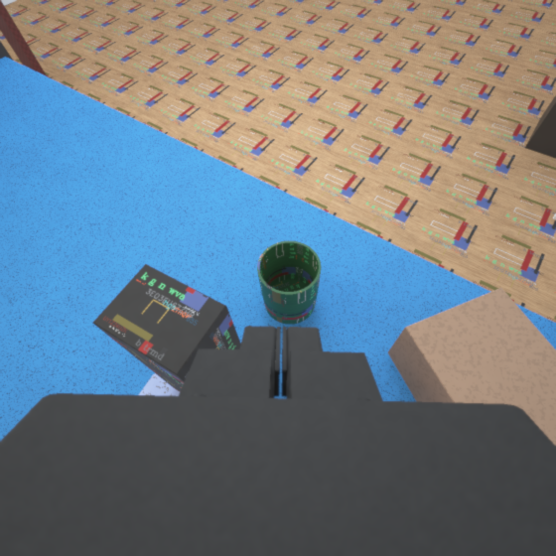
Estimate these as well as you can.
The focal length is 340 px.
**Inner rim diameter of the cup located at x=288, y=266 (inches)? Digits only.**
3

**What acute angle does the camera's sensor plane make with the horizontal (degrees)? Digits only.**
31

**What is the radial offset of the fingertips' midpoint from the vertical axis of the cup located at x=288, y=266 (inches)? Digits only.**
6

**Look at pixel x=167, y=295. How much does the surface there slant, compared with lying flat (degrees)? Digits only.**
0

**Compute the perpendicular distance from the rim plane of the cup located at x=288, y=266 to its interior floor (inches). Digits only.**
3

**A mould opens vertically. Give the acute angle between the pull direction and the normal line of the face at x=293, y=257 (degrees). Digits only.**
89

